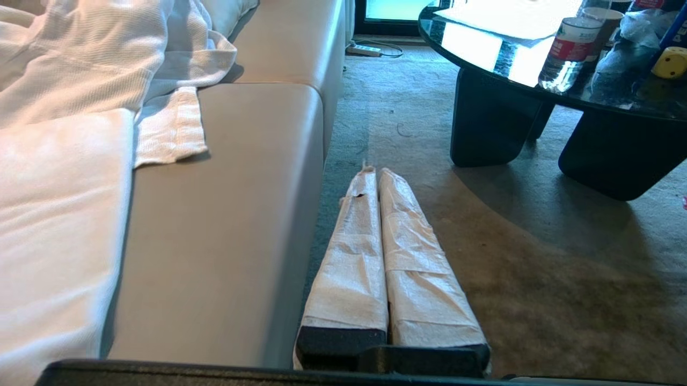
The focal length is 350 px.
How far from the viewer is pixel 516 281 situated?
0.870 m

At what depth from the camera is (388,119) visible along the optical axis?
1425 millimetres

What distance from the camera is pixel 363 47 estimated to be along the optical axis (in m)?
1.949

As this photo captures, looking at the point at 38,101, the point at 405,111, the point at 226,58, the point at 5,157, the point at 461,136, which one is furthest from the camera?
the point at 405,111

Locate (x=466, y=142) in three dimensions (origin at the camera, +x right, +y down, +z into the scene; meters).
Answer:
(0.395, -0.183, 1.117)

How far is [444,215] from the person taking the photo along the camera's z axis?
103.7 cm

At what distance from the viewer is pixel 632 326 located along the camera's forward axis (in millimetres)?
789

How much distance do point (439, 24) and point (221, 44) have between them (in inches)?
23.75

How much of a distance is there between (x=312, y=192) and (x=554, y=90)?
20.20 inches

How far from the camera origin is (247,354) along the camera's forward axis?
0.320 meters

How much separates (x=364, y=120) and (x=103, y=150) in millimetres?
1079

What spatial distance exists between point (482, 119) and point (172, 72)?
853mm

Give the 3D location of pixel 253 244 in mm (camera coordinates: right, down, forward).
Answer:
(-104, 51, 398)

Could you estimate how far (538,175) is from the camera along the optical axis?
1176 mm

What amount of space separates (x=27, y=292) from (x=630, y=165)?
134.5 centimetres

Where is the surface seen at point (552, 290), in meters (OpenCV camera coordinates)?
(0.514, 0.225, 0.854)

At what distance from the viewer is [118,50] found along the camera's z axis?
55.6 centimetres

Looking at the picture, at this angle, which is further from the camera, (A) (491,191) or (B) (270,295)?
(A) (491,191)

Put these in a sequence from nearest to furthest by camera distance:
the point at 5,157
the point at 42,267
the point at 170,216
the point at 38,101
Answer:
the point at 42,267 → the point at 170,216 → the point at 5,157 → the point at 38,101

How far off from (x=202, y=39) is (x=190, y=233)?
47.2 centimetres

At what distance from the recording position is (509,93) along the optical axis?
99.1 centimetres

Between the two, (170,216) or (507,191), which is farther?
(507,191)

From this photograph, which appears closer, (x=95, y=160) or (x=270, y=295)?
(x=270, y=295)
